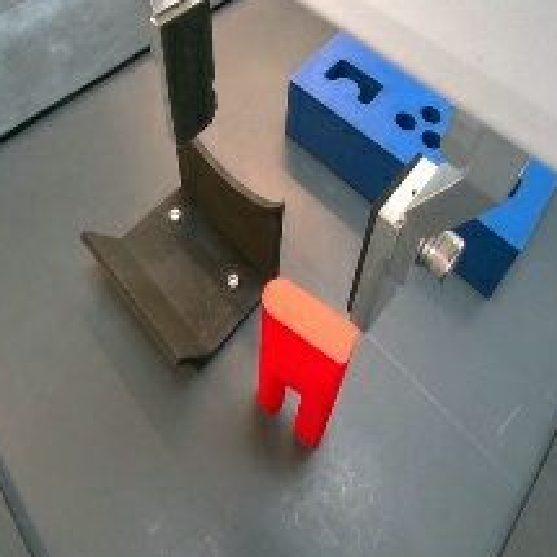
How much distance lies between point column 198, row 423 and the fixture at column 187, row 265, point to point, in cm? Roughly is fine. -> 10 centimeters
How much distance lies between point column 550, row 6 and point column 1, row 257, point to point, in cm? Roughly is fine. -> 40 centimeters
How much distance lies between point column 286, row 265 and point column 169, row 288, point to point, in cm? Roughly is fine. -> 10 centimeters
